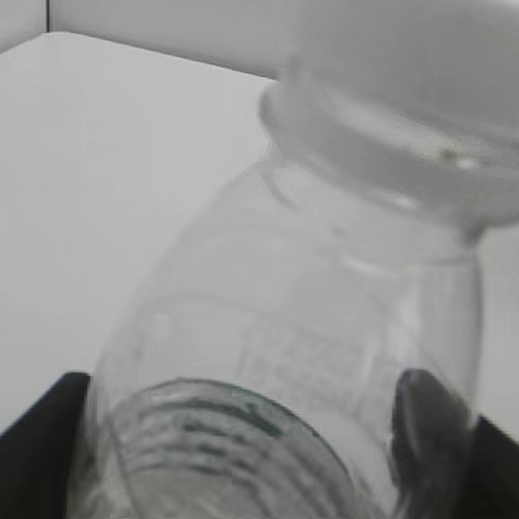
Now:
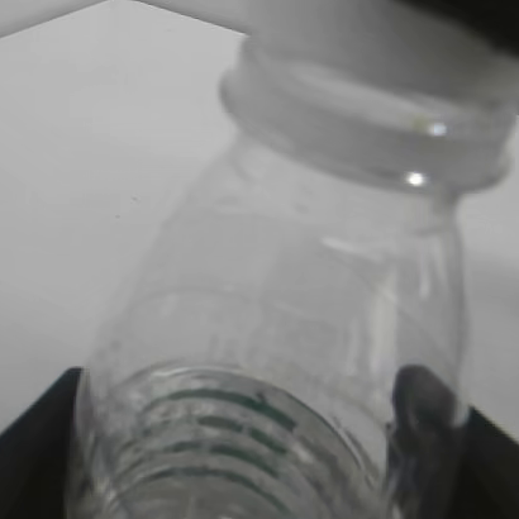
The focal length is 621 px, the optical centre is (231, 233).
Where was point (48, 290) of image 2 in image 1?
out of view
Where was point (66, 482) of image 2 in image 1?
on the gripper
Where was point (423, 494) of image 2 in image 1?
on the gripper
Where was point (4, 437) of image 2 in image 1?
on the gripper
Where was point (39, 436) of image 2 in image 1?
on the gripper
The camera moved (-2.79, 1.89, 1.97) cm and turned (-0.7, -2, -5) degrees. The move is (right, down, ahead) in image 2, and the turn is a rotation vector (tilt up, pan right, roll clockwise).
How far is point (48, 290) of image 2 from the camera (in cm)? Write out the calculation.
Same point in image 1: out of view, so can't triangulate
Estimated depth ≈ 23.2 cm
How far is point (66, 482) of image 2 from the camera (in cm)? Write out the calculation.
Same point in image 1: it moves with the camera, so can't triangulate
Estimated depth ≈ 9.9 cm
